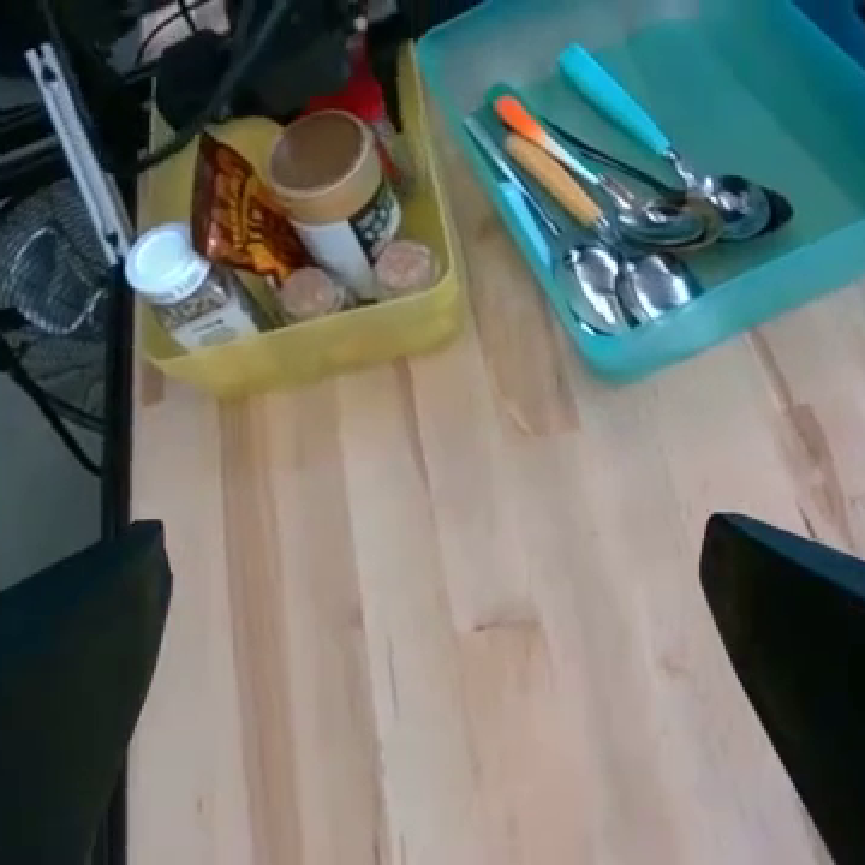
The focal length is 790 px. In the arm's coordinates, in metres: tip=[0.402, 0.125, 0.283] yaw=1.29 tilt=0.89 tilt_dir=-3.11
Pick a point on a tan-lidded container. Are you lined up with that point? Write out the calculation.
Tan-lidded container: pixel (325, 176)
Where the gripper would land if lowered vertically: (631, 742)
Error right in the image ≈ -0.109 m
Error up in the image ≈ 0.268 m
Image right, in the arm's axes = (cos(yaw), sin(yaw)) = (cos(1.29), sin(1.29)) = (0.277, 0.961)
Image up, in the arm's axes = (-sin(yaw), cos(yaw)) = (-0.961, 0.277)
Move = error right × image right + error up × image up = -0.109 × (0.277, 0.961) + 0.268 × (-0.961, 0.277) = (-0.288, -0.031) m
Goal = tip + move = (0.402, 0.125) + (-0.288, -0.031) = (0.114, 0.094) m
Length of the move = √((-0.288)² + (-0.031)²) = 0.290 m
Lined up (within 0.02 m)? 0.290 ≥ 0.02, so no
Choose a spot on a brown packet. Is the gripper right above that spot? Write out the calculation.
Brown packet: pixel (239, 227)
Where the gripper would land if lowered vertically: (631, 742)
Error right in the image ≈ -0.164 m
Error up in the image ≈ 0.260 m
Image right, in the arm's axes = (cos(yaw), sin(yaw)) = (cos(1.29), sin(1.29)) = (0.277, 0.961)
Image up, in the arm's axes = (-sin(yaw), cos(yaw)) = (-0.961, 0.277)
Move = error right × image right + error up × image up = -0.164 × (0.277, 0.961) + 0.260 × (-0.961, 0.277) = (-0.295, -0.086) m
Goal = tip + move = (0.402, 0.125) + (-0.295, -0.086) = (0.107, 0.039) m
Length of the move = √((-0.295)² + (-0.086)²) = 0.307 m
Lined up (within 0.02 m)? 0.307 ≥ 0.02, so no
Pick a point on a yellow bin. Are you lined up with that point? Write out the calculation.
Yellow bin: pixel (303, 352)
Where the gripper would land if lowered vertically: (631, 742)
Error right in the image ≈ -0.148 m
Error up in the image ≈ 0.207 m
Image right, in the arm's axes = (cos(yaw), sin(yaw)) = (cos(1.29), sin(1.29)) = (0.277, 0.961)
Image up, in the arm's axes = (-sin(yaw), cos(yaw)) = (-0.961, 0.277)
Move = error right × image right + error up × image up = -0.148 × (0.277, 0.961) + 0.207 × (-0.961, 0.277) = (-0.240, -0.085) m
Goal = tip + move = (0.402, 0.125) + (-0.240, -0.085) = (0.162, 0.040) m
Length of the move = √((-0.240)² + (-0.085)²) = 0.255 m
Lined up (within 0.02 m)? 0.255 ≥ 0.02, so no
